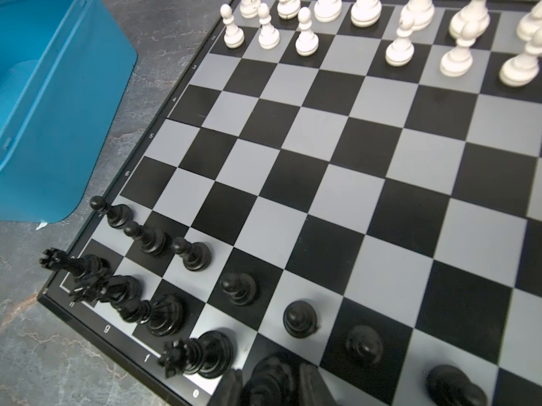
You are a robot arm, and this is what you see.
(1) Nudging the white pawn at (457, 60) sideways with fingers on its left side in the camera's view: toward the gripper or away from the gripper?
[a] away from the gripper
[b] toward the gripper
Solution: [a]
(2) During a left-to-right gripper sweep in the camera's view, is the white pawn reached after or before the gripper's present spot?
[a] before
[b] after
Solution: [b]
